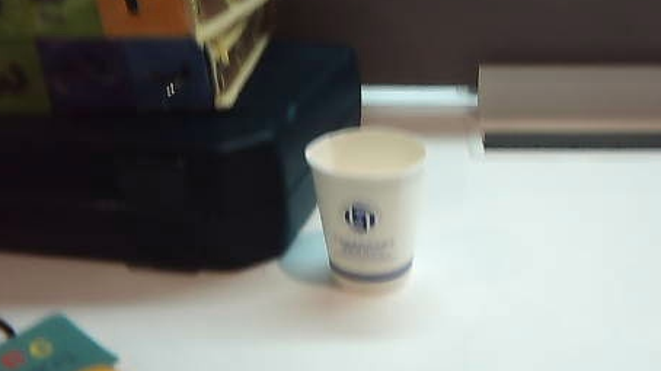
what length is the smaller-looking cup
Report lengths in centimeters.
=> 9.6
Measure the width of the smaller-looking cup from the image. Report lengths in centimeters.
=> 5.9
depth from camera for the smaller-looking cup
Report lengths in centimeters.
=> 37.5
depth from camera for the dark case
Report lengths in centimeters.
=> 40.5
